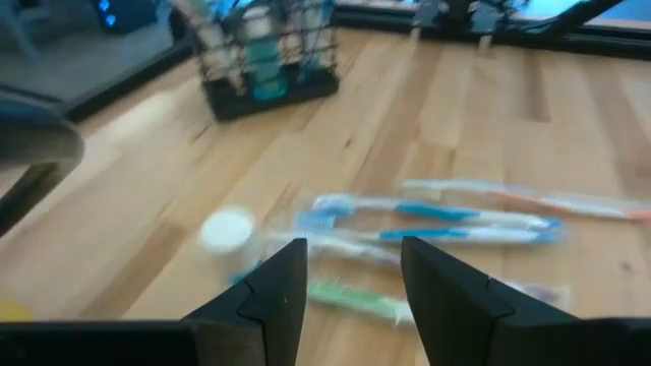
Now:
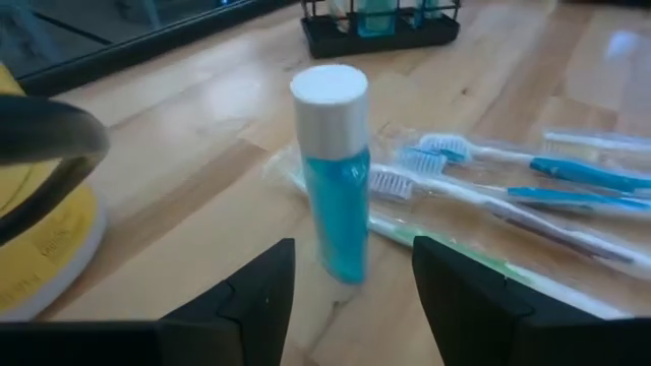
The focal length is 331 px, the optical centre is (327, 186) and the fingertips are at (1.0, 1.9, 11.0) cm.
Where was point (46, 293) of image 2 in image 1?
out of view
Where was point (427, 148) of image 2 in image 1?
[320, 209]
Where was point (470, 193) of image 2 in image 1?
[352, 244]
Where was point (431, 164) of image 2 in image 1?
[323, 223]
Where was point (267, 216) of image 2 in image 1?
[198, 295]
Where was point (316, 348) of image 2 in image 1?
out of view
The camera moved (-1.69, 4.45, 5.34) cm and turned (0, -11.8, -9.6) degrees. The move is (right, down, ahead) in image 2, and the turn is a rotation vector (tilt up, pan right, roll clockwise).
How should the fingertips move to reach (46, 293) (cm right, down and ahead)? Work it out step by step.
Same point in image 1: out of view, so can't triangulate
Estimated depth ≈ 14.2 cm
Right of the camera ≈ -12.3 cm
Down from the camera ≈ 4.7 cm
Offset = (right, down, depth) - fingertips = (-12.3, 4.7, 14.2) - (1.0, 1.9, 11.0) = (-13.3, 2.8, 3.2) cm
Between the fingers? no
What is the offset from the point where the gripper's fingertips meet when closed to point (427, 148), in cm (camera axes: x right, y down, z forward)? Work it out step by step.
Same point in image 1: (320, 209)
Lens distortion: small
Corrected for the turn = (320, 209) rotated by (0, 11.8, 9.6) degrees = (385, 214)
Disparity in y = 214 - 148 = 66 px
Pixels from centre = 214 - 186 = 28 px
Depth = (focal length * move down - pixels from centre * move ahead) / disparity = (331 * 4.45 - 28 * 5.34) / 66 = (1472.95 - 149.52) / 66 = 1323.43 / 66 = 20.1 cm
Right of the camera = (x - centre x) * depth / focal length = (427 - 327) * 20.1 / 331 = 6.1 cm
Down from the camera = (y - centre y) * depth / focal length = (148 - 186) * 20.1 / 331 = -2.3 cm
Offset = (right, down, depth) - fingertips = (6.1, -2.3, 20.1) - (1.0, 1.9, 11.0) = (5.1, -4.2, 9.1) cm
Between the fingers? no
